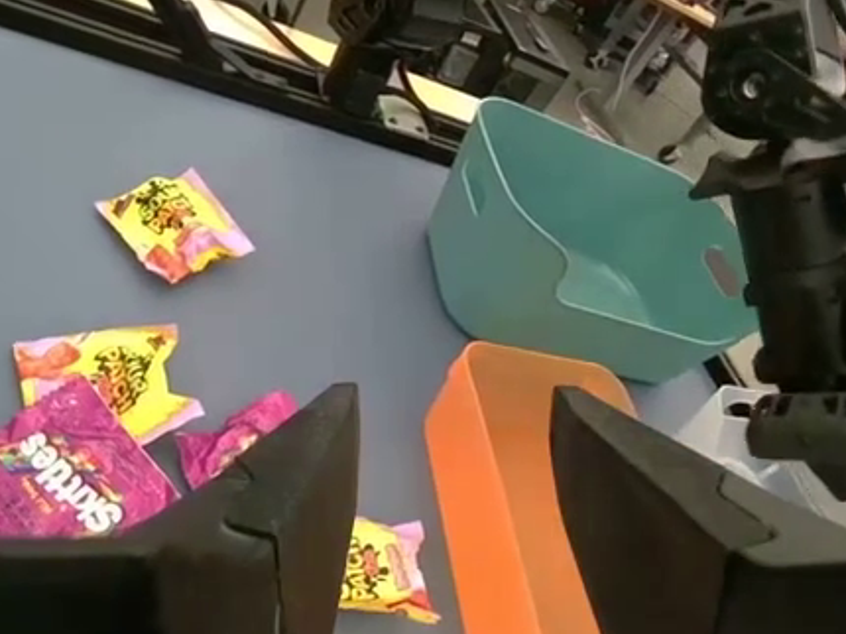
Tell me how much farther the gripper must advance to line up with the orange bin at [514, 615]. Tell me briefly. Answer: Something like 12.4 cm.
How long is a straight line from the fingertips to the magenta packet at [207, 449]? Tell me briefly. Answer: About 25.0 cm from the magenta packet at [207, 449].
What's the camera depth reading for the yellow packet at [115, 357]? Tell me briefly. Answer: Close to 32.3 cm.
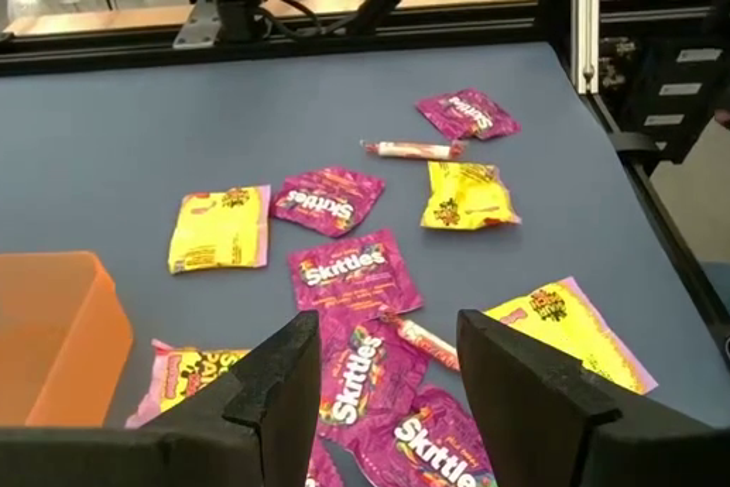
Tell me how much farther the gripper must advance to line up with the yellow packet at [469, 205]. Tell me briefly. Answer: Something like 24.4 cm.
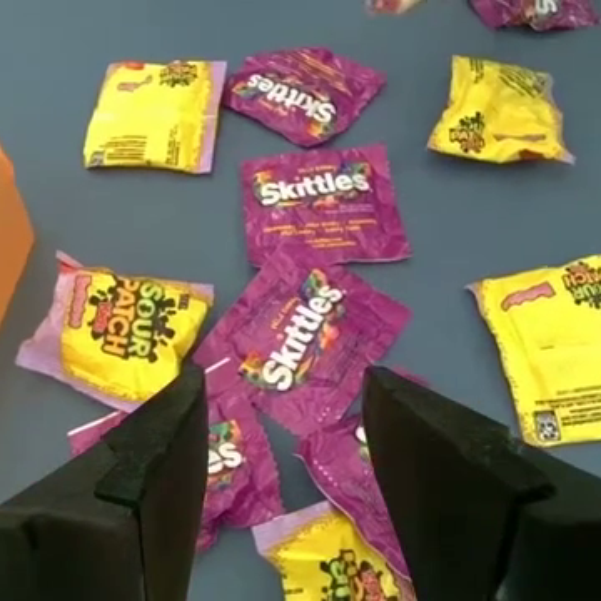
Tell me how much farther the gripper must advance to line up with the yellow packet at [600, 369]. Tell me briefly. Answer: Something like 11.4 cm.
